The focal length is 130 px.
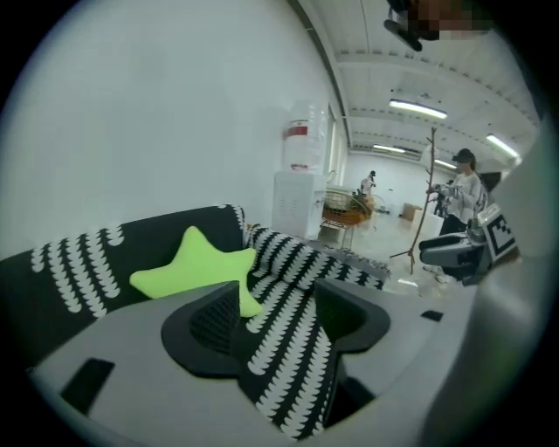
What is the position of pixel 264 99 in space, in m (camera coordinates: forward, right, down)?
(0.590, -0.075, -0.693)

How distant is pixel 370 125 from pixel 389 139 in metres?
1.229

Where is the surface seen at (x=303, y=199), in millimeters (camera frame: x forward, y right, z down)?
(795, 160, -130)

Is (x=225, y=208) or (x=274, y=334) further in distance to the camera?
(x=225, y=208)

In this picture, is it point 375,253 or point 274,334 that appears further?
point 375,253

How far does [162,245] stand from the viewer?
1.011 feet

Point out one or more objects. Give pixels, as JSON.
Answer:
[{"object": "person", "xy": [464, 197]}]

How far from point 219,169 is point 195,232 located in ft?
0.948

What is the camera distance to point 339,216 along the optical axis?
3.639 ft

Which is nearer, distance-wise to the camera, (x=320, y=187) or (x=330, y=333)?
(x=330, y=333)

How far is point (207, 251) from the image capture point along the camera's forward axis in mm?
352

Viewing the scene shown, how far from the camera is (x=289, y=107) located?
31.64 inches

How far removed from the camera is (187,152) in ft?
1.241

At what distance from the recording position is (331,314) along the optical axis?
0.068m

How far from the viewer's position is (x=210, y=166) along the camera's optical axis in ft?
1.550

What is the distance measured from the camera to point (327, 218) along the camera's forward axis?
3.934 feet

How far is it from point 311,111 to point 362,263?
2.994 feet

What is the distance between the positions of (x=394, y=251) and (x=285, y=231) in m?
1.976
